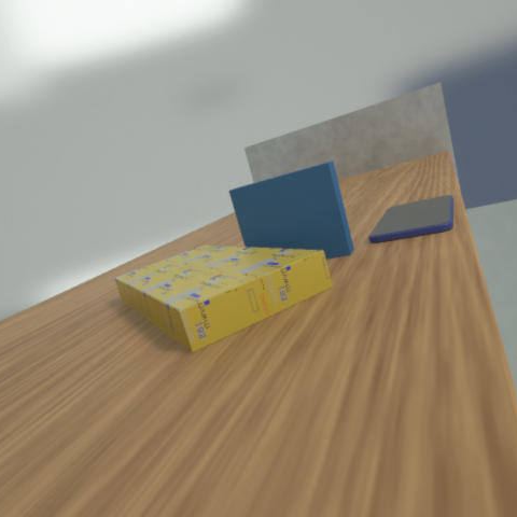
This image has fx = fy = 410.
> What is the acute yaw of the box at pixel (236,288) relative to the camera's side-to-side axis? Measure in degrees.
59
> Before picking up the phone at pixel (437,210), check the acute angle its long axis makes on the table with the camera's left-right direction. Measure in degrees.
66
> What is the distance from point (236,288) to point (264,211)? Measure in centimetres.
15.7
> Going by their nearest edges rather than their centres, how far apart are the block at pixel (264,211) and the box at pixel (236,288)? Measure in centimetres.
0.4
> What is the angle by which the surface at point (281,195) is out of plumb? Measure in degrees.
0
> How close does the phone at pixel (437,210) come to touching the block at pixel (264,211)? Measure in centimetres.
1.8
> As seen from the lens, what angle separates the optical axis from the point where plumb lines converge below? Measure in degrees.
78
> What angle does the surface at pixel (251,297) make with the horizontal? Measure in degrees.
90
